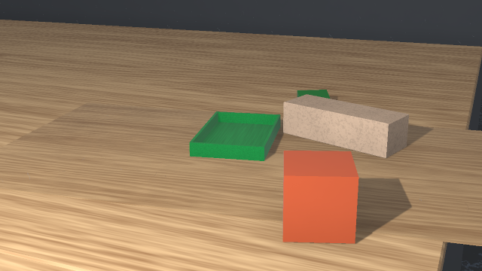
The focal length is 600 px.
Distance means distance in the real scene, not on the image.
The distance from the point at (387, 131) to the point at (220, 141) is 204 mm.
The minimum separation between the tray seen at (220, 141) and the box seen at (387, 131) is 7 mm.
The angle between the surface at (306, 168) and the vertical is 90°.
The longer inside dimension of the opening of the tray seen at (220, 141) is 125 mm.
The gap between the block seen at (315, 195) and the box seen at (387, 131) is 154 mm.
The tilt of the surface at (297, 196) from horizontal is 90°.
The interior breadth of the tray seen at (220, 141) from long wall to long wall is 83 mm.
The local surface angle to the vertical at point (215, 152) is 0°.
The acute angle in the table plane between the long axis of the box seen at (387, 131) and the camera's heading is 49°.
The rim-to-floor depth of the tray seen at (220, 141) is 14 mm.
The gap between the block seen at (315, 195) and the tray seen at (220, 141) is 131 mm.
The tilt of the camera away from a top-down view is 71°.
